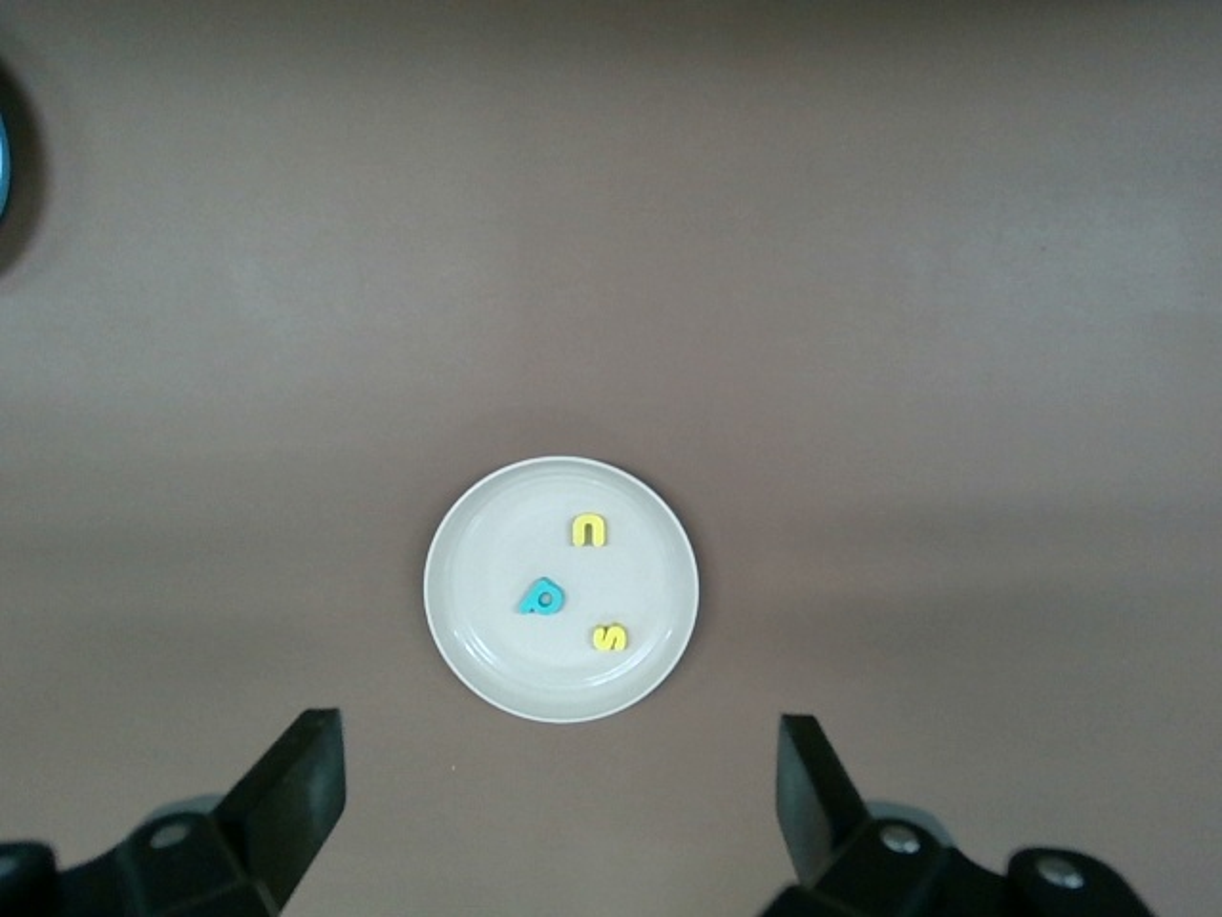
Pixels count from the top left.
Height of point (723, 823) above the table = 0.000 m
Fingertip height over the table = 0.386 m
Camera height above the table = 0.541 m
